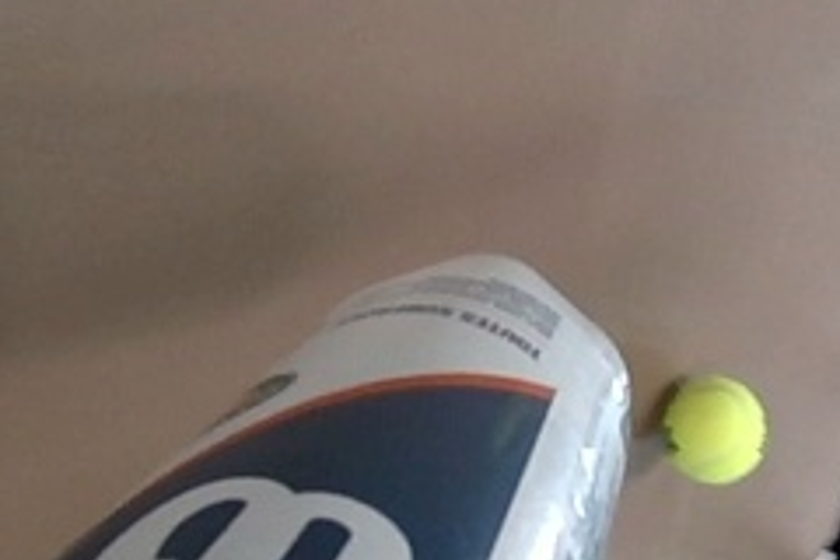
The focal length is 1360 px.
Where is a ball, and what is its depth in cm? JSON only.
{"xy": [712, 421], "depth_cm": 84.6}
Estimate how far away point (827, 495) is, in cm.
142.0
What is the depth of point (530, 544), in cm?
17.5
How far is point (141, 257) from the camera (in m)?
0.410
